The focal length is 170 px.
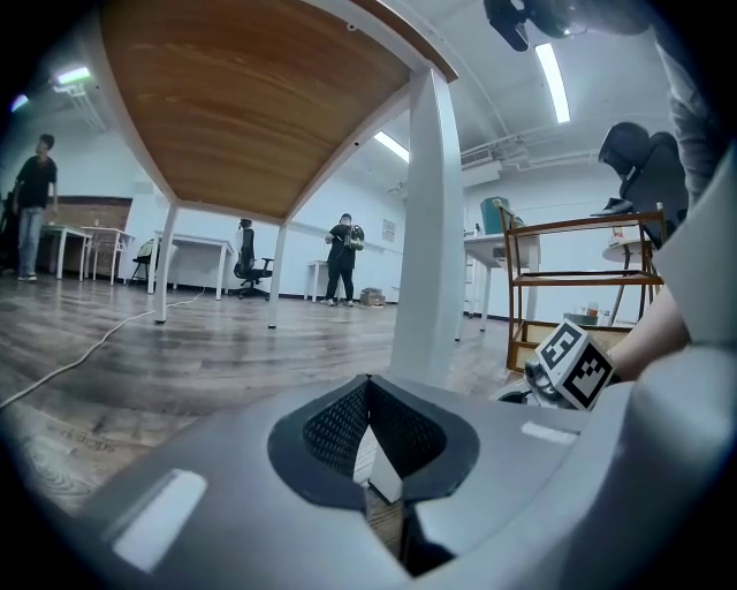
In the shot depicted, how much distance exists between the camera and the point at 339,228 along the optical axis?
109.73 inches

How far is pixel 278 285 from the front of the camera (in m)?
1.07

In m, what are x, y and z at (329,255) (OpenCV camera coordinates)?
(-0.624, -0.614, 2.847)

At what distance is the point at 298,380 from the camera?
1.595 ft

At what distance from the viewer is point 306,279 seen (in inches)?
130.85

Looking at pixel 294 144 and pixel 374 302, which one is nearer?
pixel 294 144

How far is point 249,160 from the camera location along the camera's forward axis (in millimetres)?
470

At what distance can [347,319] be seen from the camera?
169.2 cm

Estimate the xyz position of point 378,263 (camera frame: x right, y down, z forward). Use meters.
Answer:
(0.281, -0.715, 4.305)

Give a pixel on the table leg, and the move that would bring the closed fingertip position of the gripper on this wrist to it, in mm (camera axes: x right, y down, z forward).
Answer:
[428,232], offset (56, -115, 59)

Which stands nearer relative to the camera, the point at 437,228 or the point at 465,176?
the point at 437,228

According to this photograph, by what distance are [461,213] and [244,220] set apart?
2834 millimetres

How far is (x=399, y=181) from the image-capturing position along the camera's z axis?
3925 millimetres

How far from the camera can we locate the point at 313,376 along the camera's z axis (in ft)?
1.74

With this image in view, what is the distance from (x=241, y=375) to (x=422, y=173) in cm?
66.1

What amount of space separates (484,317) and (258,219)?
2.21 metres

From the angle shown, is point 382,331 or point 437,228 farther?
point 382,331

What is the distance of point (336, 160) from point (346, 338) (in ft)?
2.96
